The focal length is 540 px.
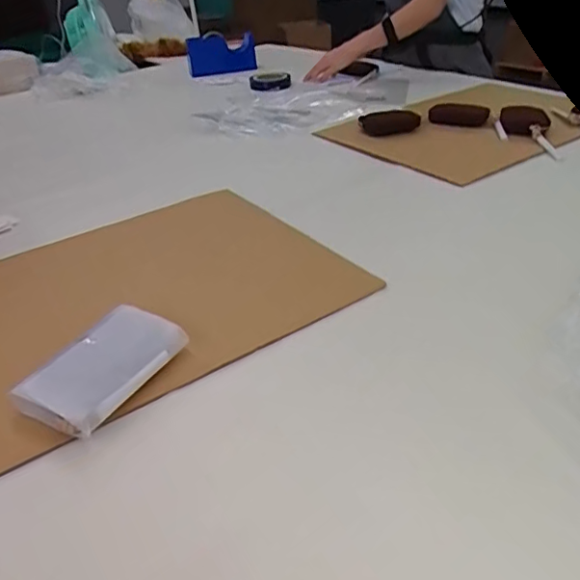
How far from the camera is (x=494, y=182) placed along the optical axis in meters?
0.847

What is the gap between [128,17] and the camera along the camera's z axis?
1.976 metres

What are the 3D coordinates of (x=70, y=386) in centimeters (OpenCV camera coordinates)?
(-18.9, 8.3, 46.8)

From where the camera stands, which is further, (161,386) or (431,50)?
(431,50)

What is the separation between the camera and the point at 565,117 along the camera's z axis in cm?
102.0

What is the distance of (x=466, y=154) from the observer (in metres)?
0.916

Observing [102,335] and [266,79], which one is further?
[266,79]

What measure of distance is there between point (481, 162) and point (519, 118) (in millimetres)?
202

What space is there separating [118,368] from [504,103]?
91.5 cm

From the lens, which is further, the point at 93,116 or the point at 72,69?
the point at 72,69

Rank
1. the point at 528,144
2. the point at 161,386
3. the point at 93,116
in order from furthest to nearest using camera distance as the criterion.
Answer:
the point at 93,116
the point at 528,144
the point at 161,386

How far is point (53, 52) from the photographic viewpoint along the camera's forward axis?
2.098 metres

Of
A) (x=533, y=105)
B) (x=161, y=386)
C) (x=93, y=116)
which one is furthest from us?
(x=93, y=116)

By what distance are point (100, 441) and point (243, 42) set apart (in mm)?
1457

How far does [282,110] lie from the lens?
1.224 meters

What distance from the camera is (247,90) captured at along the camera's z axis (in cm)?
135.0

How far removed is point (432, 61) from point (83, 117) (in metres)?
0.916

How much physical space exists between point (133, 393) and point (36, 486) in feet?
0.344

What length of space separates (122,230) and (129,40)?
159.1cm

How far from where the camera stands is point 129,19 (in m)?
1.979

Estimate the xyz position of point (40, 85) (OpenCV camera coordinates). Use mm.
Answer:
(-669, -550, 1459)

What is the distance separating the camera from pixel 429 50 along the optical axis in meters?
1.467

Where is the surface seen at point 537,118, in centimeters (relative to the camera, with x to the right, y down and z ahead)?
(45.4, -31.4, 99.8)
